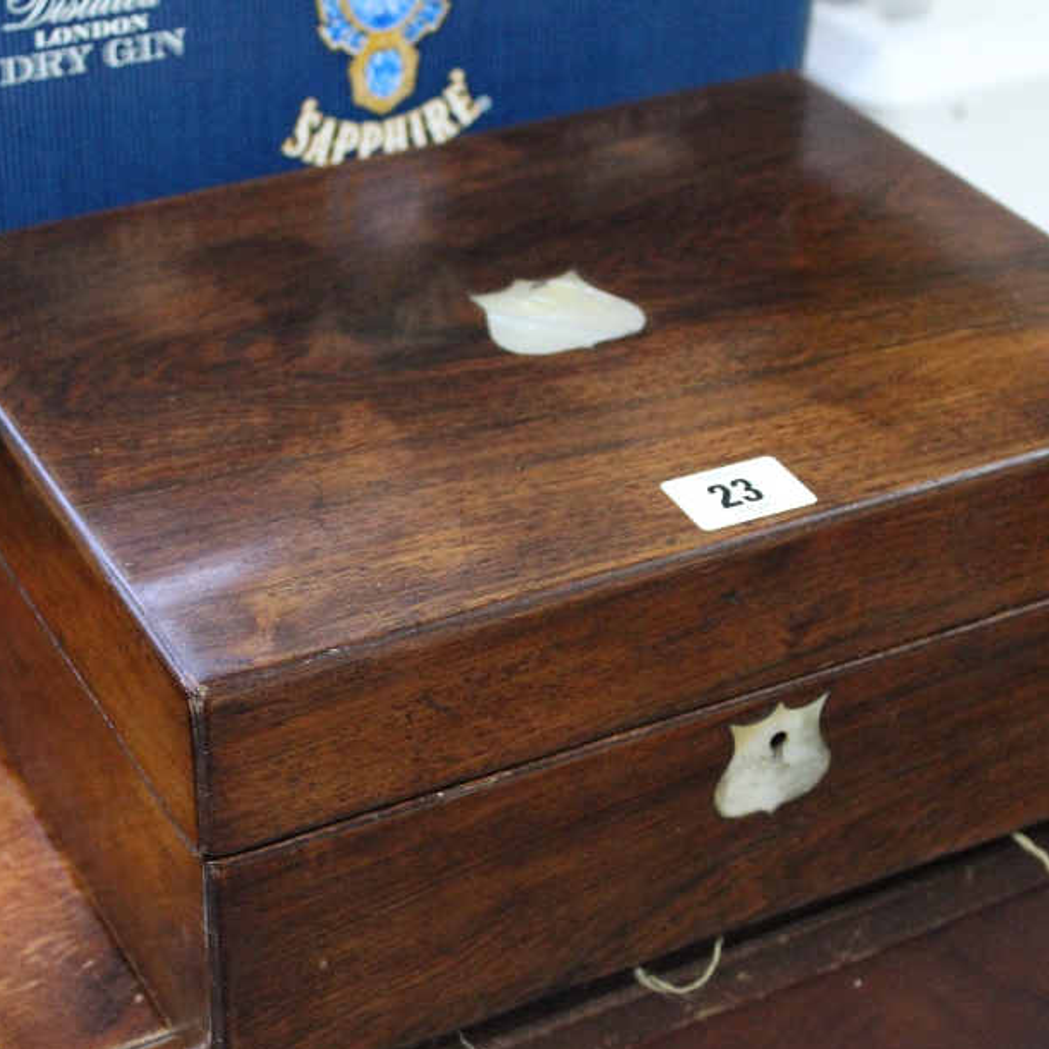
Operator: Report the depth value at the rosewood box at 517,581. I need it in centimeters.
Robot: 78.0 cm.
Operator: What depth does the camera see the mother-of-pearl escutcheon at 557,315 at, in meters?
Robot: 0.885 m.
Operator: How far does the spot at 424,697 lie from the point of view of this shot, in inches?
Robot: 30.6 in.
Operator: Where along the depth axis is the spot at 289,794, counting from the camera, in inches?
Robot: 30.4 in.
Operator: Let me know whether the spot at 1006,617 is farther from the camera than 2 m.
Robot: No.
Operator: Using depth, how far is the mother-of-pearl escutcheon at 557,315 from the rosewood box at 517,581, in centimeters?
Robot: 12.8 cm.
